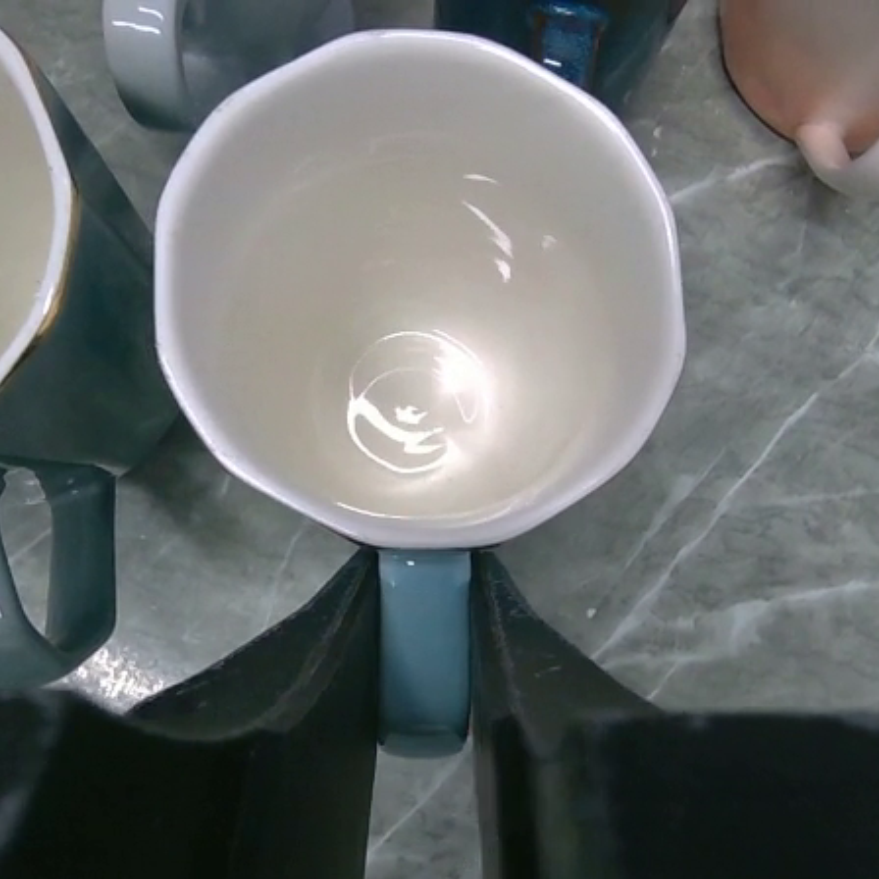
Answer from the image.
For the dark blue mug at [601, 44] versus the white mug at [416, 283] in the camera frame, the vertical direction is up.
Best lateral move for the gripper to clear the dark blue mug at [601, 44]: left.
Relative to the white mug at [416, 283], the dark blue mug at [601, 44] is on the right in the image.
